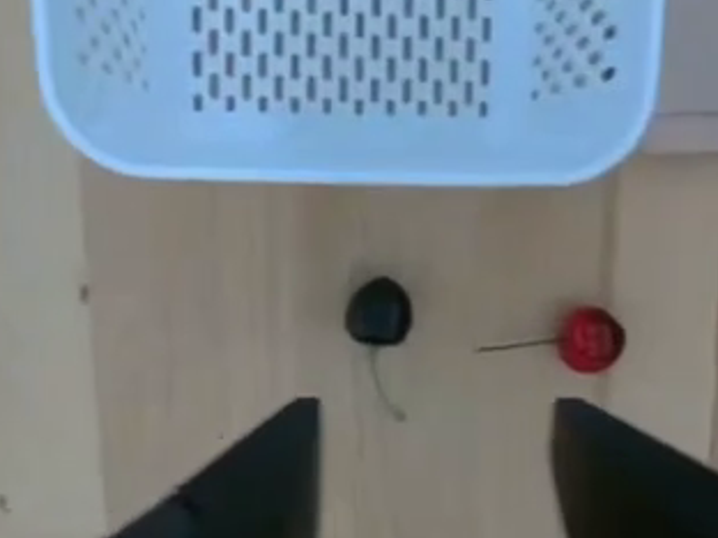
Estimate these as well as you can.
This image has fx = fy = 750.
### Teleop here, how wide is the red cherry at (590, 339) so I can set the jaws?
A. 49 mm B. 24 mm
B

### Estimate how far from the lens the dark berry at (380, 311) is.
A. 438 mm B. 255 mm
B

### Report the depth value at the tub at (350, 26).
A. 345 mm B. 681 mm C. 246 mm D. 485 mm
C

